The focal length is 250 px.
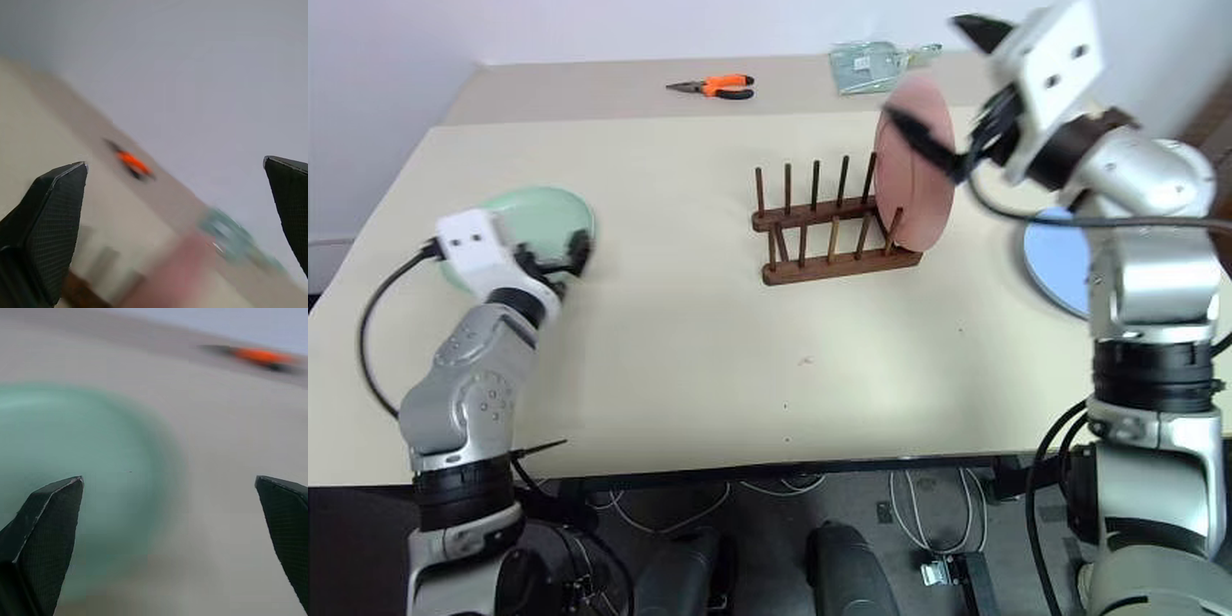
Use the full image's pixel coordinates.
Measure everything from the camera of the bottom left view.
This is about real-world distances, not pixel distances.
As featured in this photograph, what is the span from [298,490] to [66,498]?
2.91 inches

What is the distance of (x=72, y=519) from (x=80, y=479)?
0.017m

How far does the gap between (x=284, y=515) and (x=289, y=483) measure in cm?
1.2

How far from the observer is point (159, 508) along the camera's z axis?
16.8 centimetres

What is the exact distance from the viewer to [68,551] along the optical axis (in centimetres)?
8.3

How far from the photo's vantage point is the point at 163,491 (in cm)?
18.4

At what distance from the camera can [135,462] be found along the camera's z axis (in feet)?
0.671

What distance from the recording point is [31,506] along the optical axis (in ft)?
0.228

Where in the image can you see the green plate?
[39,436]

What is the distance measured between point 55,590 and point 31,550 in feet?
0.063

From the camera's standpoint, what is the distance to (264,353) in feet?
1.686

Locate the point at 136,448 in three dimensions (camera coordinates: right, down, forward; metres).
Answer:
(-0.015, -0.011, 0.218)

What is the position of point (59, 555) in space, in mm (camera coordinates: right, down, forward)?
(-29, 28, 76)

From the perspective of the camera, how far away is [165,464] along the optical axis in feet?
0.687

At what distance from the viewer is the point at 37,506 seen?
0.227 ft
